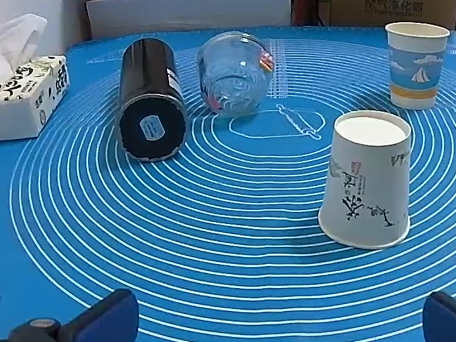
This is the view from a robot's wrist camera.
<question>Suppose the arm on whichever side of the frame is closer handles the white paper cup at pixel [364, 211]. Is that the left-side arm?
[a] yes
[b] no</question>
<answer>[b]</answer>
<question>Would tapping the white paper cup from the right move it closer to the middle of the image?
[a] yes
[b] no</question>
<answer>[a]</answer>
